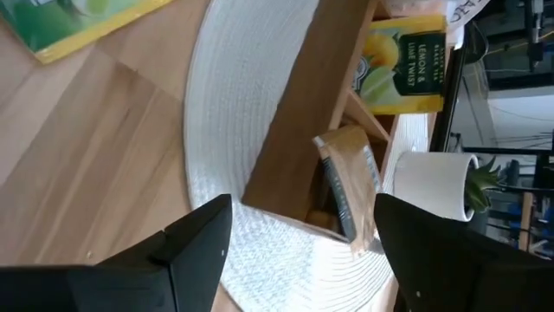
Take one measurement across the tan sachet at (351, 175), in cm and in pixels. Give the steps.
Real span ≈ 6.8 cm
Endpoints: (337, 129), (372, 238)
Span in the image = √((372 - 337)² + (238 - 129)²) = 114 px
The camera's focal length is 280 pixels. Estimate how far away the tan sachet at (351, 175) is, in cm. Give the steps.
Depth = focal length × real span / span in the image = 280 × 6.8 / 114 = 16.7 cm
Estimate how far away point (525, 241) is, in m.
2.49
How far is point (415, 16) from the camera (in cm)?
19.8
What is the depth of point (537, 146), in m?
3.45
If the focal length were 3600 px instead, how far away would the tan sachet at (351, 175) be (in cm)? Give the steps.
Depth = focal length × real span / span in the image = 3600 × 6.8 / 114 = 214.7 cm
